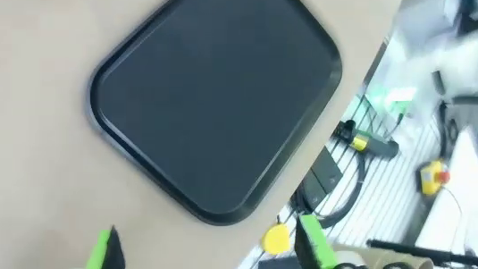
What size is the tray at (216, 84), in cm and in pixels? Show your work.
Physical span ≈ 26.0 cm
Edges: (151, 15), (290, 155)
Apparent span = √((290 − 151)² + (155 − 15)²) = 197 px
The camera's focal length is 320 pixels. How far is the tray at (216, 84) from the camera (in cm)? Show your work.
Distance from the camera = focal length × physical span / apparent span = 320 × 26.0 / 197 = 42.2 cm
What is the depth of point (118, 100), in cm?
36.2
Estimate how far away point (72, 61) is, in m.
0.348
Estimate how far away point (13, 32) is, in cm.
32.2
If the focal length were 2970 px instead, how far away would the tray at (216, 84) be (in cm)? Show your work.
Distance from the camera = focal length × physical span / apparent span = 2970 × 26.0 / 197 = 392.0 cm
